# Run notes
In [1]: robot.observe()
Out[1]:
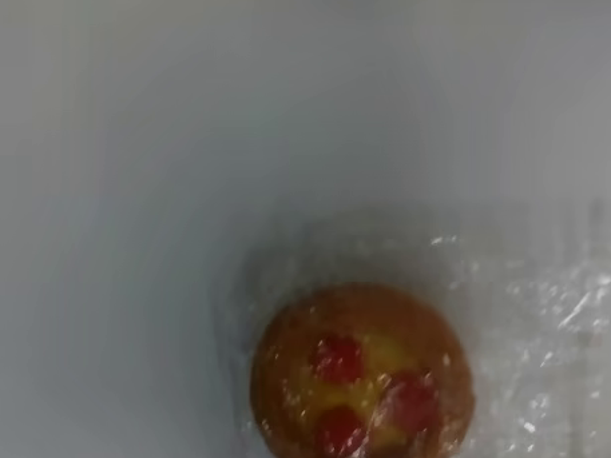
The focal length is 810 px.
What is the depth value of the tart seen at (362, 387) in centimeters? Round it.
26
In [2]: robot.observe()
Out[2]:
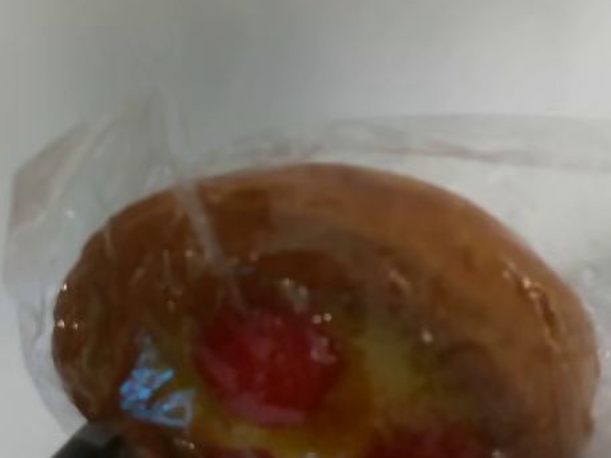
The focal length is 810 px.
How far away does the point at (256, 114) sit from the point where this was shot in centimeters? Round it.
22
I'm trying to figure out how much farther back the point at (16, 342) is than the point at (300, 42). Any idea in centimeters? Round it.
4
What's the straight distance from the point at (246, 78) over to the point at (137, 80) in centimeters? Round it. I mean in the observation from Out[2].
3
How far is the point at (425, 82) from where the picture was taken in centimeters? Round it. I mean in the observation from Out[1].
27
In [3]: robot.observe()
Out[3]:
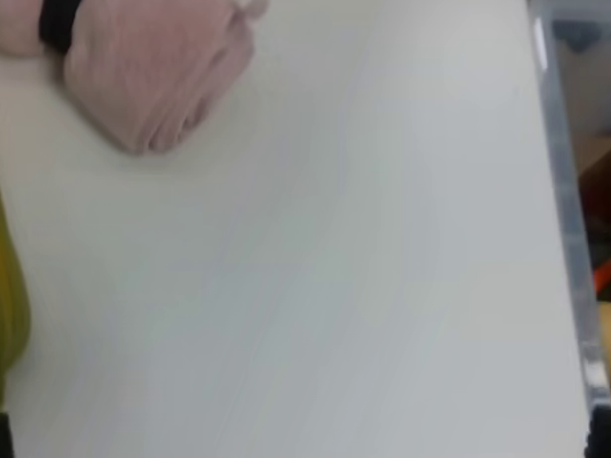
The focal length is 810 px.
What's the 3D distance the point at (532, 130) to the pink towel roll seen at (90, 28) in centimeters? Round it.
27
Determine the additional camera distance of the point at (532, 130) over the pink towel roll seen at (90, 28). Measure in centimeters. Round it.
10
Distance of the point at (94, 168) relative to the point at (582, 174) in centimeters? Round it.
49
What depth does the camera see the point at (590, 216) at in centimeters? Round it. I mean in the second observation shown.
23
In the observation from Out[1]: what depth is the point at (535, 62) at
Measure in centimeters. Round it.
27
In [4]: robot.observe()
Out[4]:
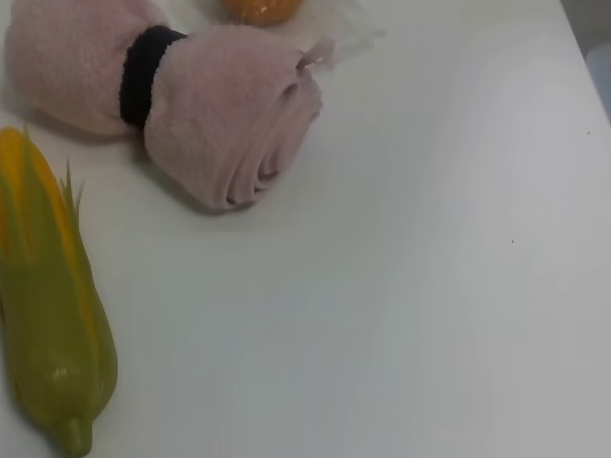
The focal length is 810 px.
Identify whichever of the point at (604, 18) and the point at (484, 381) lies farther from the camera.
point at (604, 18)
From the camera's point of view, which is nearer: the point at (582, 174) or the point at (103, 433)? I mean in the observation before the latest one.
point at (103, 433)
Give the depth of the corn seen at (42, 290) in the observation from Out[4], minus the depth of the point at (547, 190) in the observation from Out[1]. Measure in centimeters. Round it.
11
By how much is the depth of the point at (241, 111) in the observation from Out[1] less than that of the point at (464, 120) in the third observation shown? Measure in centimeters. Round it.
24
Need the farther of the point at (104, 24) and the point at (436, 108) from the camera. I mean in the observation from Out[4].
point at (436, 108)
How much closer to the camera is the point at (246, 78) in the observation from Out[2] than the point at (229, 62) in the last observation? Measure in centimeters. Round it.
21
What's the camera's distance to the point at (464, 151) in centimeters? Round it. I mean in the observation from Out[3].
50
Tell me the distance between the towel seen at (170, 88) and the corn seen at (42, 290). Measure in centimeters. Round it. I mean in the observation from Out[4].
13
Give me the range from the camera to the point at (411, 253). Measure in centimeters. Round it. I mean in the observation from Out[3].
47
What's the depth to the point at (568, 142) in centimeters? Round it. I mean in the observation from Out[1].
27
